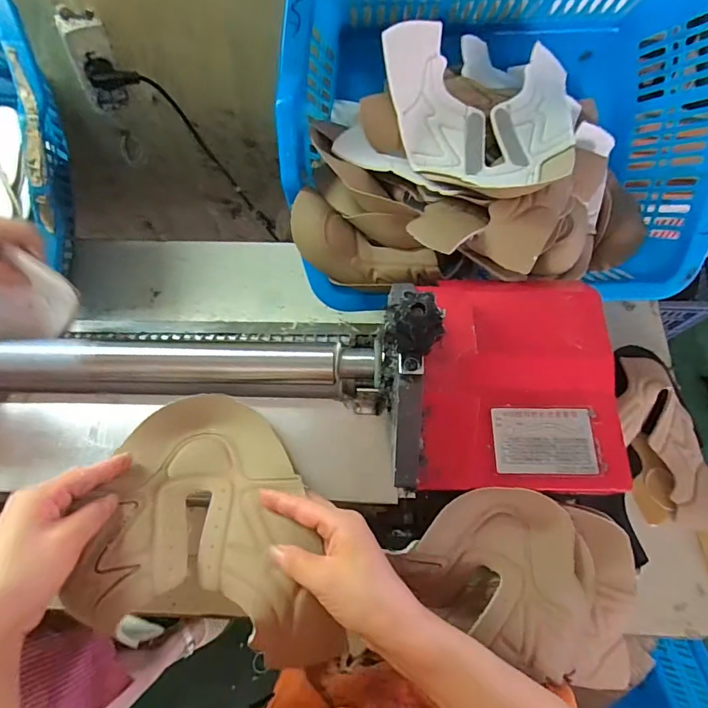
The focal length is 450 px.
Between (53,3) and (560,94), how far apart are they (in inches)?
25.18

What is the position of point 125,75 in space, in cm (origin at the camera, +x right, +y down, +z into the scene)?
(-31.2, -38.0, 61.9)

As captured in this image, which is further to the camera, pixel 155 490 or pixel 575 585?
pixel 575 585

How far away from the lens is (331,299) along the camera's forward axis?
0.586 meters

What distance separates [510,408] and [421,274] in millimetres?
192

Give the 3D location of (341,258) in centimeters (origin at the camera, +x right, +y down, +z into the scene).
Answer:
(-1.5, -11.5, 54.2)

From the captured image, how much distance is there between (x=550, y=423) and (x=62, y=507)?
42.5 centimetres

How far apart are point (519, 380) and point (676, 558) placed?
13.76 inches

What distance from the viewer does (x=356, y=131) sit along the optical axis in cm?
54.9

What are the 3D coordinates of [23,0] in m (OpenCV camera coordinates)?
(-0.410, -0.438, 0.562)

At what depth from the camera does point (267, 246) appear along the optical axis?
73.3 centimetres

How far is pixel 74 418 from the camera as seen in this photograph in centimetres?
45.3

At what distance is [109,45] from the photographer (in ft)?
1.930

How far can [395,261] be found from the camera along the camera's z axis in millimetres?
547

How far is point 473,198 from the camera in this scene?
0.500 metres

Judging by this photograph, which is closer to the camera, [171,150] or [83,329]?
[83,329]

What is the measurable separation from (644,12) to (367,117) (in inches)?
15.52

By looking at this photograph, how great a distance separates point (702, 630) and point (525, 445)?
0.365 m

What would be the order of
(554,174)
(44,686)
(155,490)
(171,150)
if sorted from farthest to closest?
(171,150), (44,686), (554,174), (155,490)

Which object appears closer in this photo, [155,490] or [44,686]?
[155,490]

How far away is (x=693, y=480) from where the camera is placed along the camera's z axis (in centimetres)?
58.0

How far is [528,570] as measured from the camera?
43.8 centimetres

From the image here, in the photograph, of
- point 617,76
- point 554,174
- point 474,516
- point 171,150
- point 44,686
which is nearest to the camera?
point 474,516
